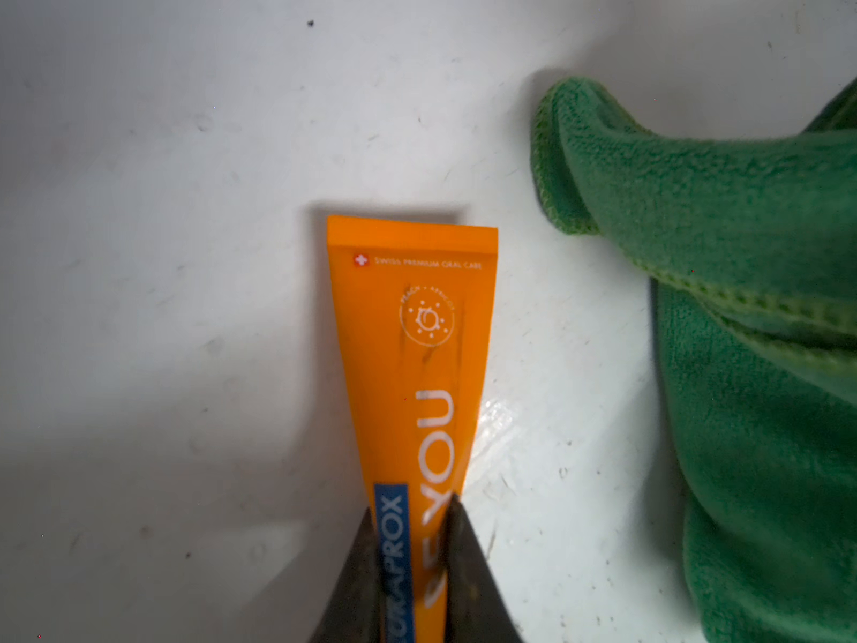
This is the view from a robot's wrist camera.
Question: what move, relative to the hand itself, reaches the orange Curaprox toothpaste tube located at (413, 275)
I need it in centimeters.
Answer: 0 centimeters right, 6 centimeters up and 1 centimeter forward

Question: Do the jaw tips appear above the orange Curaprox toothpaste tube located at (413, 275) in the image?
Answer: no

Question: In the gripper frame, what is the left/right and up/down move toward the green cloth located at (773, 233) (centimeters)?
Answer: 6 centimeters right and 7 centimeters up

